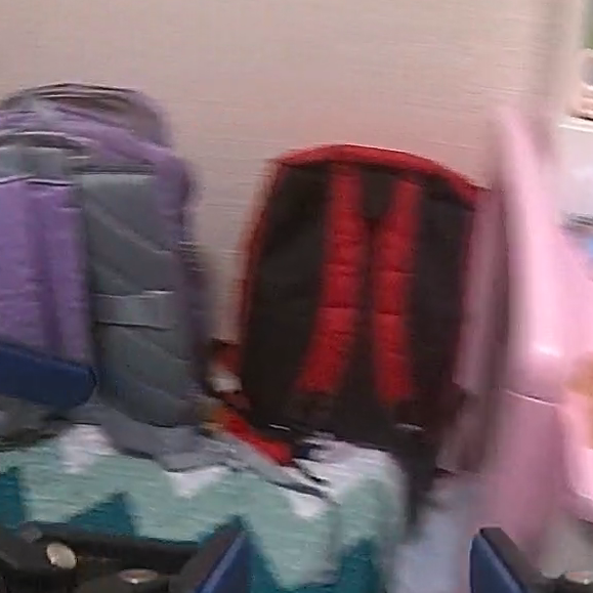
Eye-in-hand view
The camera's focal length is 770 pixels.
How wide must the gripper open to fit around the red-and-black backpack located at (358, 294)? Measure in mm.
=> Somewhere near 260 mm.
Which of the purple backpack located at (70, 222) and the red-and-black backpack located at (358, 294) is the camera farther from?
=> It would be the red-and-black backpack.
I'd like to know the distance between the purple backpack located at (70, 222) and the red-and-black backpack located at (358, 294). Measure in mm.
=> About 322 mm apart.
